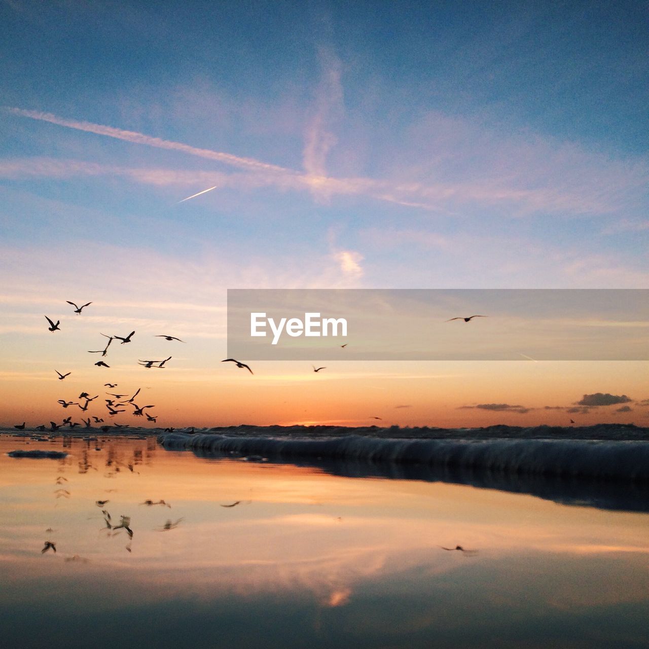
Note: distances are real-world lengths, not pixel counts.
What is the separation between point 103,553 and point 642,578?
505cm

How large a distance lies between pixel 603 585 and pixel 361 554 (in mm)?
2227

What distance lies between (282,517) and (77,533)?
8.67 ft

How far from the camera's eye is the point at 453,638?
375cm

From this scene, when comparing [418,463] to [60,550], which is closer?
[60,550]

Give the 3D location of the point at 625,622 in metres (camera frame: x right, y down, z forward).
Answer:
(2.12, 2.10, 4.06)

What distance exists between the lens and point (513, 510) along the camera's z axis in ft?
29.0

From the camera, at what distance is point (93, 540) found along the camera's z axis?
20.5 ft

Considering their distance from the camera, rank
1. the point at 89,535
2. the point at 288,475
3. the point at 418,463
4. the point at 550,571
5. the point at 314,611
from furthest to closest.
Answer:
the point at 418,463 > the point at 288,475 > the point at 89,535 > the point at 550,571 > the point at 314,611

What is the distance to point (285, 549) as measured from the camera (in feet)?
19.9

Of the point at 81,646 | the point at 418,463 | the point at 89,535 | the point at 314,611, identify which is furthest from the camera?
the point at 418,463

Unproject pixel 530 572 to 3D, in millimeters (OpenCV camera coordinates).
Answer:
(1895, 2277, 5309)

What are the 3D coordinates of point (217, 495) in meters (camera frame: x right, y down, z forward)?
(-1.88, 3.00, 10.12)

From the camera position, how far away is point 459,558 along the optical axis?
5.79 metres

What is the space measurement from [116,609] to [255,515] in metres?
4.03

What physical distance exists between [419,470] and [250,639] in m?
13.2

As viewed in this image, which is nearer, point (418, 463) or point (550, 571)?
point (550, 571)

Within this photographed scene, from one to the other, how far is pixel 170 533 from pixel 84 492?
4.18 metres

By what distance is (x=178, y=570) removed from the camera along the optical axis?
203 inches

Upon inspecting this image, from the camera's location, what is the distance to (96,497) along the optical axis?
9469 mm

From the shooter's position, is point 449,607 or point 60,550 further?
point 60,550

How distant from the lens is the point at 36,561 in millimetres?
5402

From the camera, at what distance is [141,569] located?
5152mm
